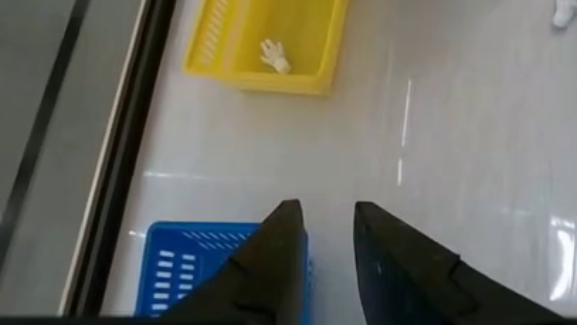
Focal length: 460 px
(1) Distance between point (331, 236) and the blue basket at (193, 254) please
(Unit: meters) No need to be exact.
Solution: I'd say 0.10 m.
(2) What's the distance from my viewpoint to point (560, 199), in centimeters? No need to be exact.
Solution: It's 29 cm away.
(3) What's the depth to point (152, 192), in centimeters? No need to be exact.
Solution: That's 39 cm.
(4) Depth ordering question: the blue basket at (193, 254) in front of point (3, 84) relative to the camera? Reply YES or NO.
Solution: YES
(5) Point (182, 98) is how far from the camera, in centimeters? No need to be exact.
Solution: 41 cm, roughly.
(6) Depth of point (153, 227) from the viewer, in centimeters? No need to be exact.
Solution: About 31 cm.
